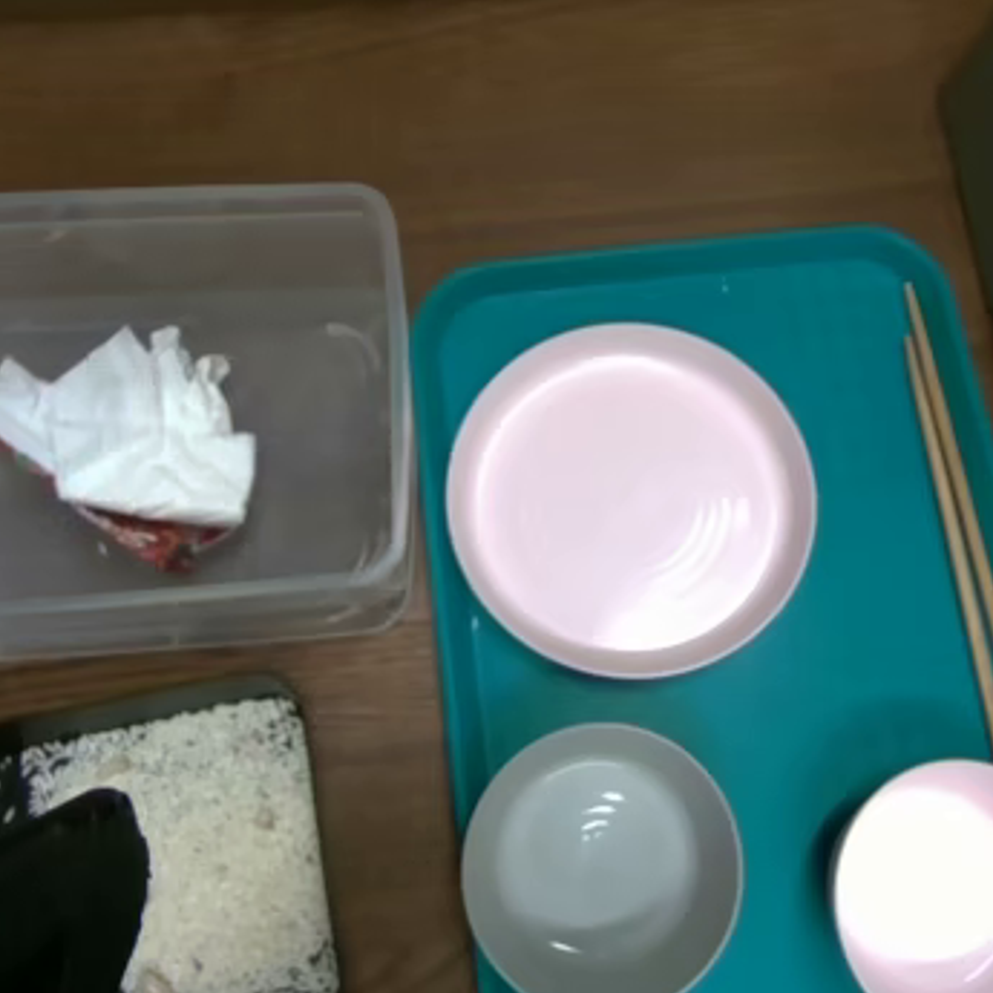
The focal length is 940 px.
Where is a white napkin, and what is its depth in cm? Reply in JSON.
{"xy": [122, 427], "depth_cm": 42.8}
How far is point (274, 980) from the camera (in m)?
0.415
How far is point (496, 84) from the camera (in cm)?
55.7
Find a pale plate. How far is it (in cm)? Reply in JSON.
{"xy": [628, 479], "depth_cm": 49.0}
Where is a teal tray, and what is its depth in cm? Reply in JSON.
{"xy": [839, 706], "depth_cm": 47.1}
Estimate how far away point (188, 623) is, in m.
0.418
